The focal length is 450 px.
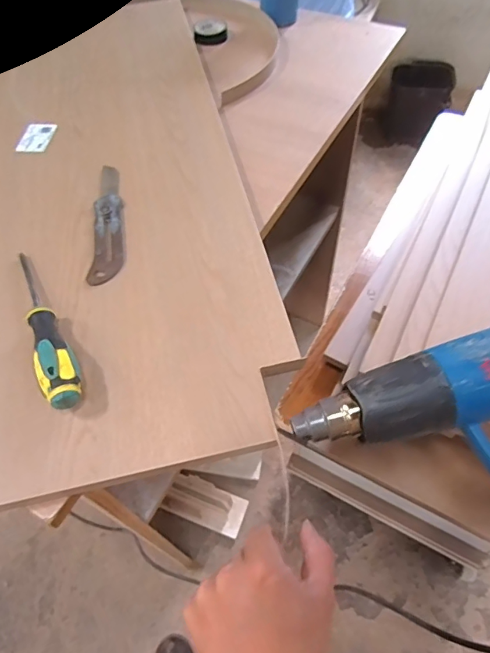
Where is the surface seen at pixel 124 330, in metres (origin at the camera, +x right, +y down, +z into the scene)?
(-0.117, 0.004, 0.444)

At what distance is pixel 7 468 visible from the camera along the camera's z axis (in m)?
0.375

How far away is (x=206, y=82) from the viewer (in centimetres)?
67.0

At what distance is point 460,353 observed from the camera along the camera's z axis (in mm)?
364

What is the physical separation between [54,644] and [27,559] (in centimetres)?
21.2

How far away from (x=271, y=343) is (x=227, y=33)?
2.015 feet

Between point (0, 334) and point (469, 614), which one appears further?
point (469, 614)

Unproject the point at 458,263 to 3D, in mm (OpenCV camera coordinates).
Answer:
(271, -80, 579)

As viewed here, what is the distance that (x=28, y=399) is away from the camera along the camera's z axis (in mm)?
406

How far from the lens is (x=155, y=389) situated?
0.407 meters

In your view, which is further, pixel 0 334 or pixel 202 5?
pixel 202 5

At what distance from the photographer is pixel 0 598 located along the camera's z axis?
3.580ft

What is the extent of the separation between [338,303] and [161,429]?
48.5 cm

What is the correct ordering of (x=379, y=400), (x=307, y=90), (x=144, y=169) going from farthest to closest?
(x=307, y=90) → (x=144, y=169) → (x=379, y=400)

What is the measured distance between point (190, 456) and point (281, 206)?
0.323m

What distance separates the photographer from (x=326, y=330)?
768mm

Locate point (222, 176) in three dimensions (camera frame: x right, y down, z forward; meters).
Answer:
(-0.028, -0.183, 0.555)

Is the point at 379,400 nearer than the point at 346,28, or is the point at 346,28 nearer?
the point at 379,400

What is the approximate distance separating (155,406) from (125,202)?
261mm

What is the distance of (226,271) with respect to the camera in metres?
0.478

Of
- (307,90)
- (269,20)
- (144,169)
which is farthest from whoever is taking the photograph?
(269,20)

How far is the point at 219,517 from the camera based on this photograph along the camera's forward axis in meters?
1.122

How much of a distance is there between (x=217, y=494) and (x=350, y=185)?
4.020 feet
